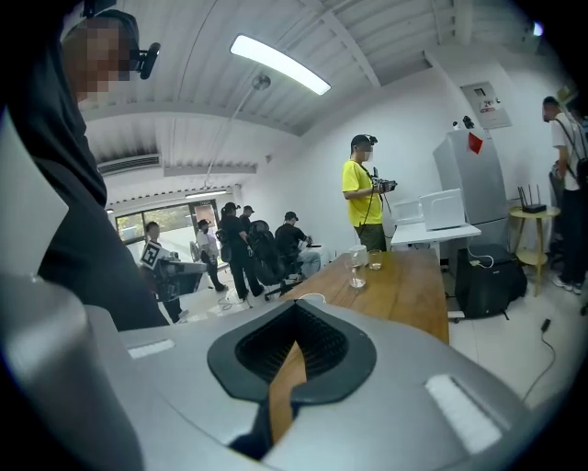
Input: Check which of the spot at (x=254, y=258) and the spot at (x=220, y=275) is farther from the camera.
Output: The spot at (x=220, y=275)
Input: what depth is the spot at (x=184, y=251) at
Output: 3.71 m
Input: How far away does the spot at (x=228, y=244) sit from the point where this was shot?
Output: 1.96 m
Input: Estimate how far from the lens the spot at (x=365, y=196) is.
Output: 1.07 m
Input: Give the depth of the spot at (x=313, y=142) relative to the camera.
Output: 2.35 m
